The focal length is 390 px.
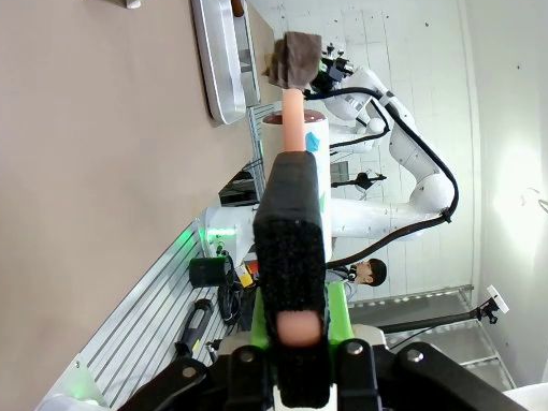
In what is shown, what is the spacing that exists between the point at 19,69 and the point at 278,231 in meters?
0.320

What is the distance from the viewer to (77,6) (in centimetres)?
36.1

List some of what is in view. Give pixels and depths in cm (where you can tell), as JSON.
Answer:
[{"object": "cloth", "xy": [294, 59], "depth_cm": 86.7}, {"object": "table", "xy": [58, 169], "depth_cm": 33.6}, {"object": "thin pinkish rod", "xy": [292, 120]}]

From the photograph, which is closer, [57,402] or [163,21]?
[57,402]

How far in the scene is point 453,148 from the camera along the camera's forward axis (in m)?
3.789

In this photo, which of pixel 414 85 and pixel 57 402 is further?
pixel 414 85

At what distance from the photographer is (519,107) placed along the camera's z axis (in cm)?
261.8

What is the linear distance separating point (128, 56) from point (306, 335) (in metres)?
0.499

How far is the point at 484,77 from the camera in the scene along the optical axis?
3176 mm

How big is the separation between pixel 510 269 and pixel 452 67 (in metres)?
2.114

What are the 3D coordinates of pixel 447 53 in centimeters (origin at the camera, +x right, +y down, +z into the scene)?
(174.7, -157.2, 348.1)

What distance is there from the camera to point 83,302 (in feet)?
1.146

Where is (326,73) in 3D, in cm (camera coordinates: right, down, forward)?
(13.5, -35.3, 98.8)

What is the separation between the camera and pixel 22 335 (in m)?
0.257

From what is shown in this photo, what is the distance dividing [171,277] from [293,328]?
82.1 centimetres

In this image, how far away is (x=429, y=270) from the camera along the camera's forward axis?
14.045 ft

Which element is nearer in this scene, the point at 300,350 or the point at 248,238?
the point at 300,350

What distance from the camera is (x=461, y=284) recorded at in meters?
4.288
